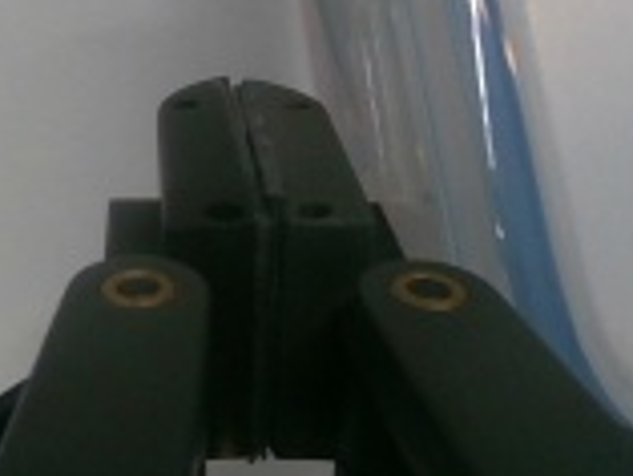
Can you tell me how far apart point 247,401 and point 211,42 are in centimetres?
7.2

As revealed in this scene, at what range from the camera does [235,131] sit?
102 mm

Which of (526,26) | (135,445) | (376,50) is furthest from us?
(526,26)

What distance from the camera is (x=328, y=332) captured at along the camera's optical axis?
87 mm

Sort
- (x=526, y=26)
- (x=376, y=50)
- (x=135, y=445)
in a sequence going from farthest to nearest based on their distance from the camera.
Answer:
1. (x=526, y=26)
2. (x=376, y=50)
3. (x=135, y=445)

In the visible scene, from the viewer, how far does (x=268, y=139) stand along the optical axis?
0.100 meters

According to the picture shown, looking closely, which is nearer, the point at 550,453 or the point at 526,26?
the point at 550,453

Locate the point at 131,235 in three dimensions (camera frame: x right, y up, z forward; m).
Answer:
(-0.019, 0.000, 0.090)

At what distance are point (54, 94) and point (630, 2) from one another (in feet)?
0.335

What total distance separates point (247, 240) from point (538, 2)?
95 mm

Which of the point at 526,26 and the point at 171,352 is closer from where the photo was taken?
the point at 171,352

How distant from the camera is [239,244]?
0.084 meters

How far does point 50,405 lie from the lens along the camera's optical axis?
0.206ft

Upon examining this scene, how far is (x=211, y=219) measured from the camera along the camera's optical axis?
0.275 feet

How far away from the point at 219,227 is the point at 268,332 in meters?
0.012

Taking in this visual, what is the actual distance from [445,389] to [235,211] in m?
0.028

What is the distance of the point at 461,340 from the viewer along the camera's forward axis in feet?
0.248

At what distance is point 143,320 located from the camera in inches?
2.90

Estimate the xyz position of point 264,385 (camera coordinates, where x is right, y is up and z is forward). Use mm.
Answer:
(-5, -14, 88)

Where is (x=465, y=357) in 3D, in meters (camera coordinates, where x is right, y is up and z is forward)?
(0.012, -0.009, 0.074)

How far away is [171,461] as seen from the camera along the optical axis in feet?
0.194

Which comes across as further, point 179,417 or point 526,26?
point 526,26

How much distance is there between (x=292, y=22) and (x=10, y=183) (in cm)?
5.2
